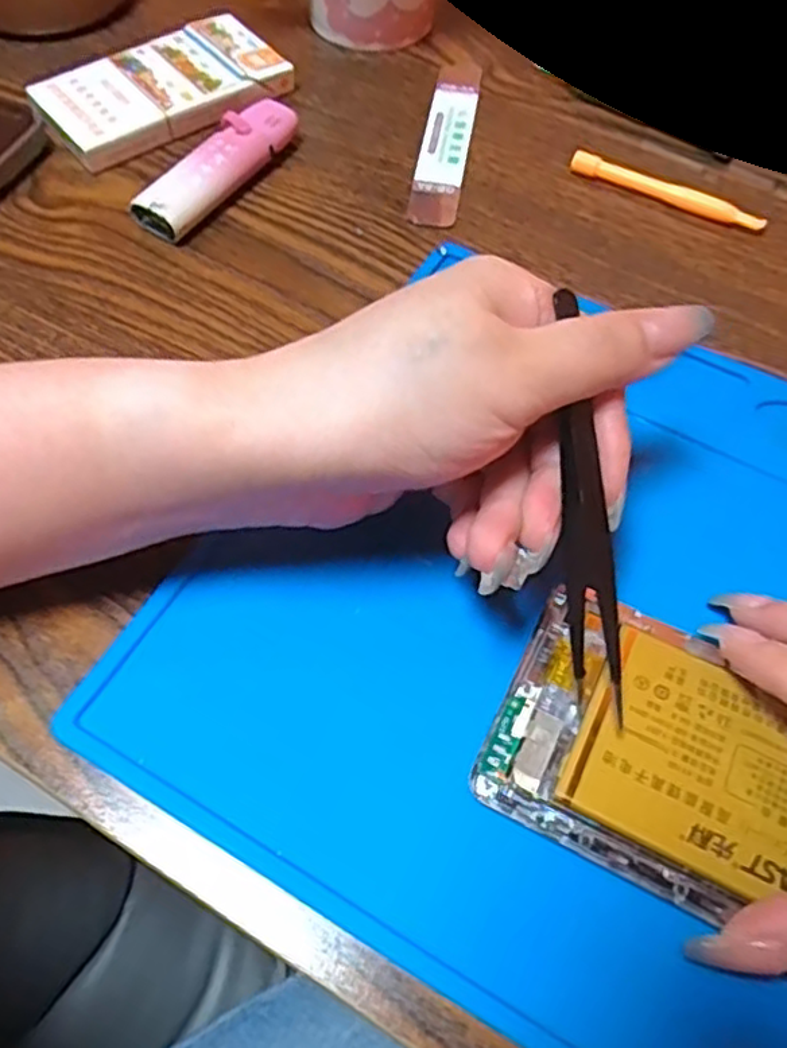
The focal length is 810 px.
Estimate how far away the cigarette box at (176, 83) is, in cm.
36.4
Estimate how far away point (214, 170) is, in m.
0.326
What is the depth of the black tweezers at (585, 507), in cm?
21.7
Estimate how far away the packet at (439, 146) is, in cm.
36.1
